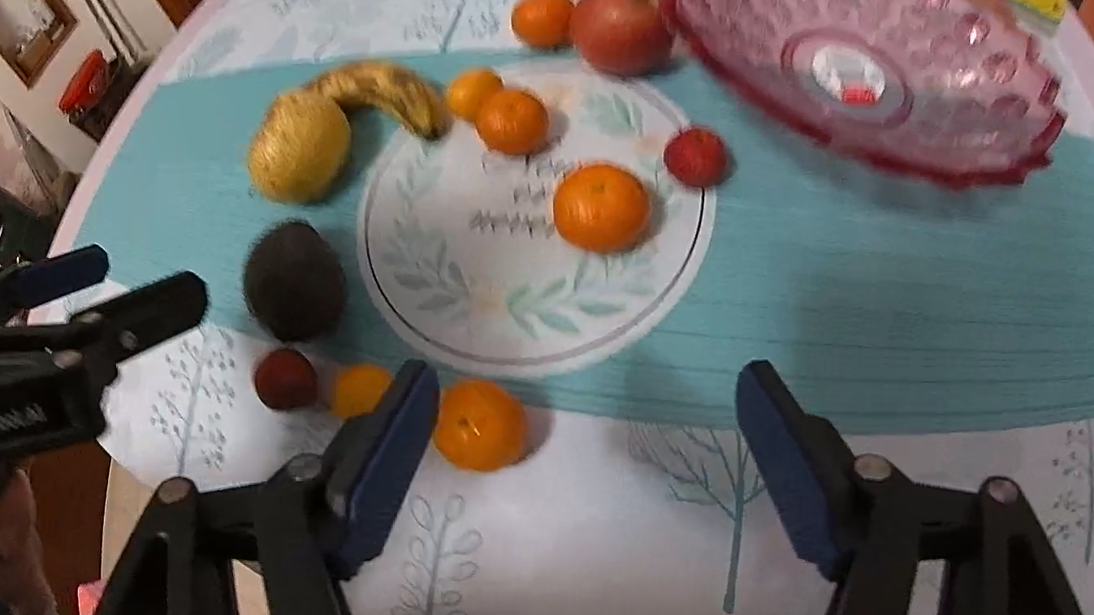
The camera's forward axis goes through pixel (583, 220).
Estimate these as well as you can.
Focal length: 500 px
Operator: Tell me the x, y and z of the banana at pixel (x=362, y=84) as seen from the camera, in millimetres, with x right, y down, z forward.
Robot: (-148, -99, 294)
